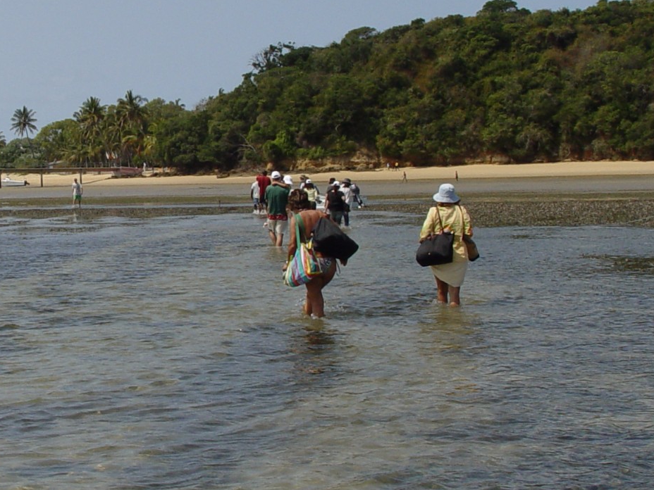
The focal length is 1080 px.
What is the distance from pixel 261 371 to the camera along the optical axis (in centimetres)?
1101

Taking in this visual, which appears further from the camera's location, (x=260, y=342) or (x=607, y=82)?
(x=607, y=82)

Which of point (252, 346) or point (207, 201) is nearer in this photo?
point (252, 346)

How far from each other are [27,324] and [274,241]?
12.0 meters

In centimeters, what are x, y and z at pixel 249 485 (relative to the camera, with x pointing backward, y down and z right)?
(-707, 155, -51)

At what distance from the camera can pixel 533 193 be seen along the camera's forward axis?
58.4 meters

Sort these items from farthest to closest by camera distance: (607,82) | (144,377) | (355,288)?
(607,82) → (355,288) → (144,377)

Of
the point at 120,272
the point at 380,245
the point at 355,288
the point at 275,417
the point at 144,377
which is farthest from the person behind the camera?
the point at 380,245

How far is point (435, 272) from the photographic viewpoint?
50.7 feet

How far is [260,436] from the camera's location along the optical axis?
8361 millimetres

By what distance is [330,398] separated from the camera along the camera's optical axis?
972cm

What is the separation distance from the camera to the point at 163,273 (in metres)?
21.4

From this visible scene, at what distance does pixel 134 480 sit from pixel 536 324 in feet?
25.8

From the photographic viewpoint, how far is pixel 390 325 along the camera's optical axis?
14.1 metres

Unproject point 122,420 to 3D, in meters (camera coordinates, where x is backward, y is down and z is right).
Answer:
(-8.88, 1.45, -1.68)

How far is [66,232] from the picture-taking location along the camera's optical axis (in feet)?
118

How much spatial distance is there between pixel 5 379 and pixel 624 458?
602cm

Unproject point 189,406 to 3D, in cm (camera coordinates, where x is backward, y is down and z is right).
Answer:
(-938, 140, -119)

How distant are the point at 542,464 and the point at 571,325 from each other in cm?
653

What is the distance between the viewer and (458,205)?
49.1 feet

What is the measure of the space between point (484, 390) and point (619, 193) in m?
46.8

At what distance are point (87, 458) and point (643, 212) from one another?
3388cm
